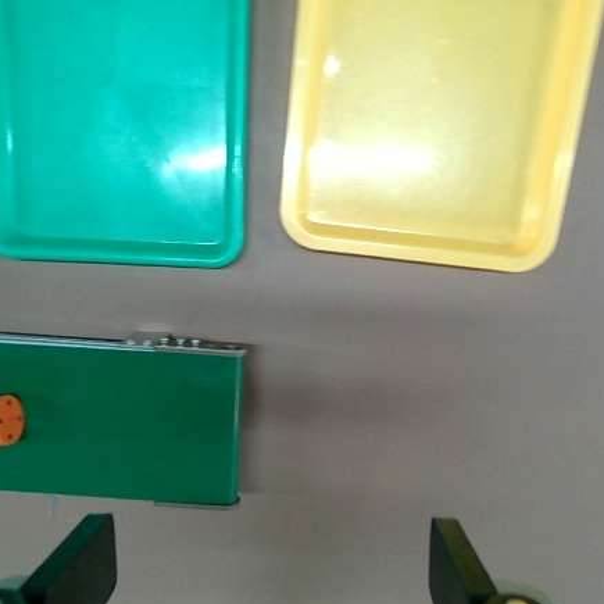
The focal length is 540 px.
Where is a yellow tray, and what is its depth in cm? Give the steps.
Location: (435, 117)
Edge pixels: (290, 110), (576, 137)
Size in the image = √((576 − 290)² + (137 − 110)²) = 287 px
Actual size ≈ 26.6 cm
Distance from the camera = focal length × actual size ÷ size in the image = 540 × 26.6 ÷ 287 = 50.0 cm
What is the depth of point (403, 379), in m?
0.566
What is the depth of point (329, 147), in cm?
51.8
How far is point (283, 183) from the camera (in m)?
0.510
